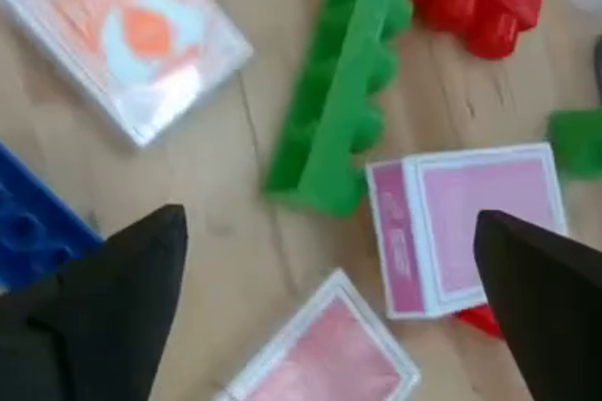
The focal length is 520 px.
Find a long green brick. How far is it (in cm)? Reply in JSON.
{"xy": [331, 76], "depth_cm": 22.8}
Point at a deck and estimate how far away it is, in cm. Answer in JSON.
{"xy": [109, 5], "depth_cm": 19.8}
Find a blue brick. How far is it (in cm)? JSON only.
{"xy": [0, 210], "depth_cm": 17.1}
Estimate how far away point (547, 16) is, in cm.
34.5
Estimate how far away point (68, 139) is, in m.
0.201
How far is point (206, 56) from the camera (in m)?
0.213
